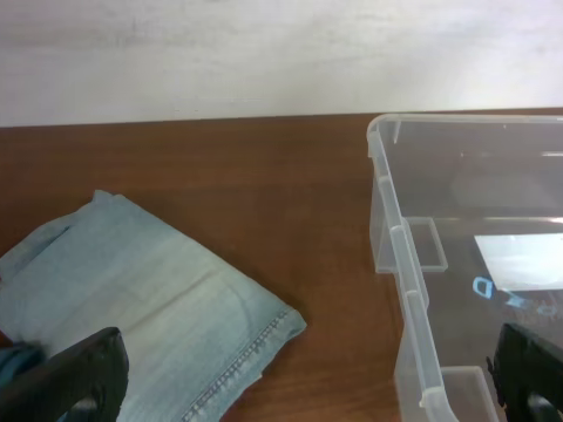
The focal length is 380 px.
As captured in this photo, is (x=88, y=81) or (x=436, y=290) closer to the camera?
(x=436, y=290)

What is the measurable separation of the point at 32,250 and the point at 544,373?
40.3cm

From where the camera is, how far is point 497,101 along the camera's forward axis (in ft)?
1.934

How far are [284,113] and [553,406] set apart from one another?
22.08 inches

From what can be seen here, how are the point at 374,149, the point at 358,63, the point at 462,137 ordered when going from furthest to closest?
the point at 358,63, the point at 462,137, the point at 374,149

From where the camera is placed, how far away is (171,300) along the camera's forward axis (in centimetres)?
34.0

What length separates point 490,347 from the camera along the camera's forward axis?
1.073ft

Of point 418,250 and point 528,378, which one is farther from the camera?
point 418,250

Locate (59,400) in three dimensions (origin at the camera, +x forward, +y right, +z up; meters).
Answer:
(0.074, -0.041, -0.035)

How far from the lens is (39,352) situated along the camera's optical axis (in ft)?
1.008

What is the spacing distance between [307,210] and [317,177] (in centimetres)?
6.0

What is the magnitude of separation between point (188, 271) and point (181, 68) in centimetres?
31.5

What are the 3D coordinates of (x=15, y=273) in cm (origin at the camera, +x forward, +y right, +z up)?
(35.1, -23.1, -5.5)

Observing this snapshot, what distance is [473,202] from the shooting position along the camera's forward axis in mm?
414

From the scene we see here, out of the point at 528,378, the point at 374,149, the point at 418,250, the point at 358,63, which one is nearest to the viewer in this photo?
the point at 528,378

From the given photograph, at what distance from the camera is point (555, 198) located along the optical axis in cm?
40.6

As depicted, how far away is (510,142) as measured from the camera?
1.161ft

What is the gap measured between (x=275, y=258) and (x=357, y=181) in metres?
0.160

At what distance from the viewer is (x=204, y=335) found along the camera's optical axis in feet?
1.035

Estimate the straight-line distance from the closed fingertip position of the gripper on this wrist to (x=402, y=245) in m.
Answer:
0.182

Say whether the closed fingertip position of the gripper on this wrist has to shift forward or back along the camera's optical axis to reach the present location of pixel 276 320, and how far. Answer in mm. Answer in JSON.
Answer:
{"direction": "forward", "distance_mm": 239}

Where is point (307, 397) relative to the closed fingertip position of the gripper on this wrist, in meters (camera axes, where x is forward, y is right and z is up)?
(0.218, 0.015, -0.121)

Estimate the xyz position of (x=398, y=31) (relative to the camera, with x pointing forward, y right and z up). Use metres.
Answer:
(0.510, 0.161, 0.248)

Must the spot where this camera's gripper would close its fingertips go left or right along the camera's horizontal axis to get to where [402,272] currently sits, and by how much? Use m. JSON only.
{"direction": "right", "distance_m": 0.073}

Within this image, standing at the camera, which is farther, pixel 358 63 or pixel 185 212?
pixel 358 63

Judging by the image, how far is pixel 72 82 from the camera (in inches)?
21.80

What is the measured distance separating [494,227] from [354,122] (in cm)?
26.1
